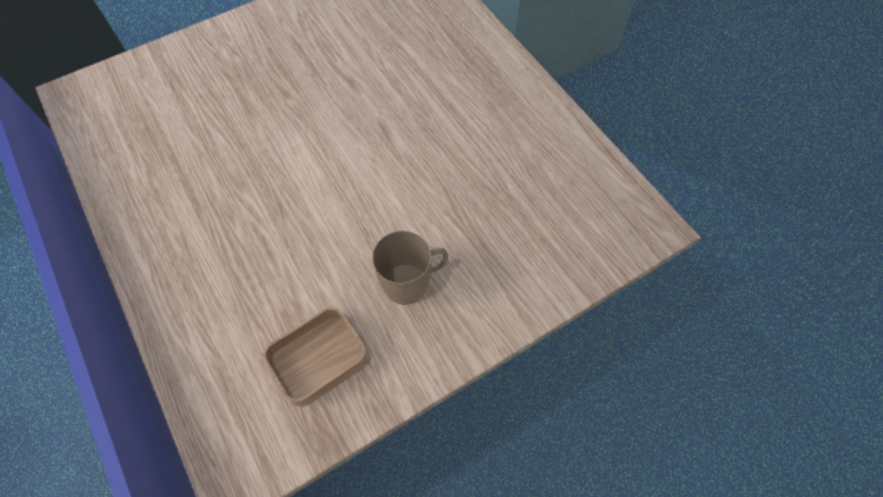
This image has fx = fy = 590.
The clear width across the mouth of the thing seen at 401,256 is 9.4 cm.
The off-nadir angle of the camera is 27 degrees.
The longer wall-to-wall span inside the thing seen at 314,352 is 13.9 cm.
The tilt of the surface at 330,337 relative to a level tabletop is 0 degrees.
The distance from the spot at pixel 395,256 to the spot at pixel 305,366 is 24.4 cm.
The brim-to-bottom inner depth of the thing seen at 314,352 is 3.6 cm.
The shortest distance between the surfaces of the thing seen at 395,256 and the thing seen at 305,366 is 7.9 cm.
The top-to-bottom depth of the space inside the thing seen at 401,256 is 11.2 cm.
